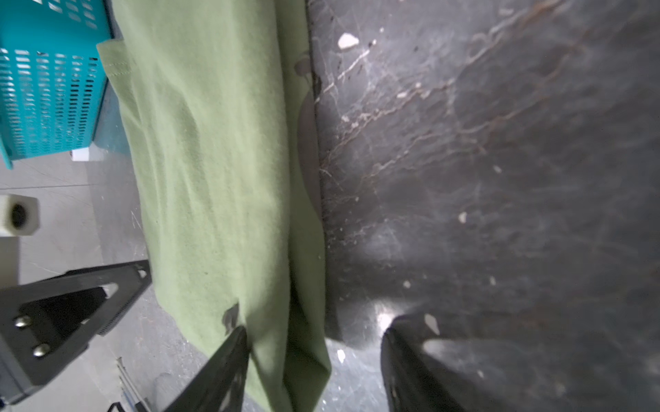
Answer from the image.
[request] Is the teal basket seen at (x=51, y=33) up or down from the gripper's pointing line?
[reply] up
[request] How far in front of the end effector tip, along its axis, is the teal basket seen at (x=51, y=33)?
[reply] 21.2 centimeters
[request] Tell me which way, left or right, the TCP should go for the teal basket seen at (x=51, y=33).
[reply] left
